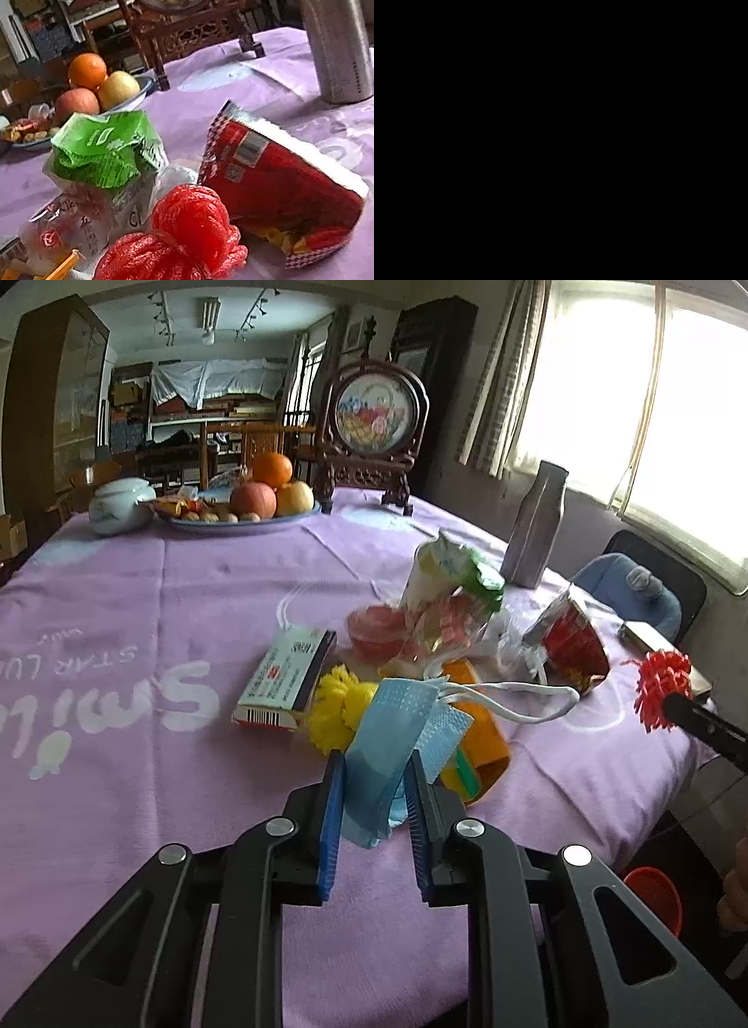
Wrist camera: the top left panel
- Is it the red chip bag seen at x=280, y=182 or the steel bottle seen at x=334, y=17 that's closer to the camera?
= red chip bag
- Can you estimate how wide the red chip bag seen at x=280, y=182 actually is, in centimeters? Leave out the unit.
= 7.0
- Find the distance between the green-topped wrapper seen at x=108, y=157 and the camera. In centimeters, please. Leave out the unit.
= 25.8
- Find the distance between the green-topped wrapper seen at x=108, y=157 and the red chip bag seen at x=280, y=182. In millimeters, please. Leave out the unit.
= 112
